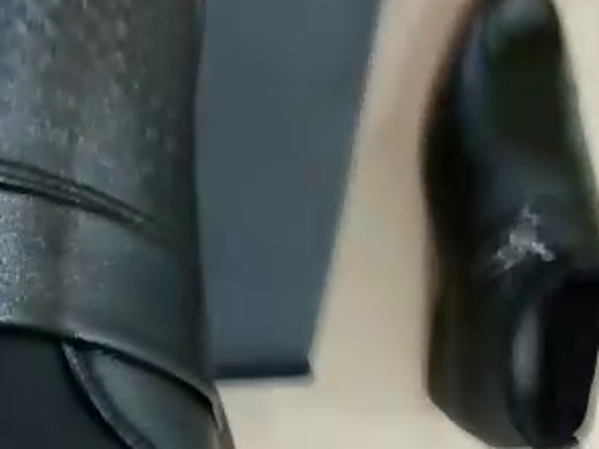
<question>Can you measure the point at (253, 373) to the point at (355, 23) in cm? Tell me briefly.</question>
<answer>About 16.0 cm apart.</answer>
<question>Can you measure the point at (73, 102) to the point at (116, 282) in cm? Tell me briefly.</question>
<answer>About 2.9 cm apart.</answer>
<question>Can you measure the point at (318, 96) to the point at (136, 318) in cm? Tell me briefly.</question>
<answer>About 19.9 cm apart.</answer>
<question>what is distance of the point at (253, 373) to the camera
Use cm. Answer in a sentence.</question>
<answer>That's 32.9 cm.</answer>
